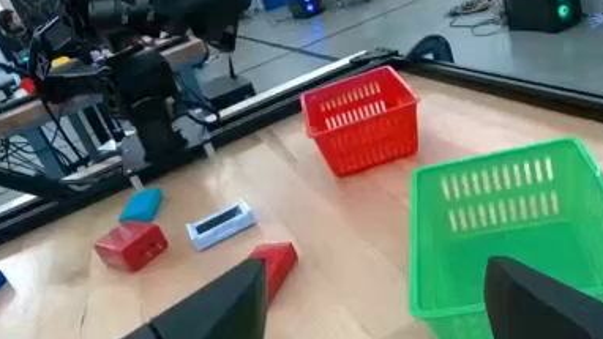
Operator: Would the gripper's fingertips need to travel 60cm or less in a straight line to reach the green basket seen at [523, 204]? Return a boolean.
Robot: True
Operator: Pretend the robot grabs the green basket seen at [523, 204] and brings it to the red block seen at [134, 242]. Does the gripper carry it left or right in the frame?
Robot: left
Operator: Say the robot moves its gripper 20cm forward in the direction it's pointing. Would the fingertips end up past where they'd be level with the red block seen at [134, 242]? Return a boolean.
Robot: False
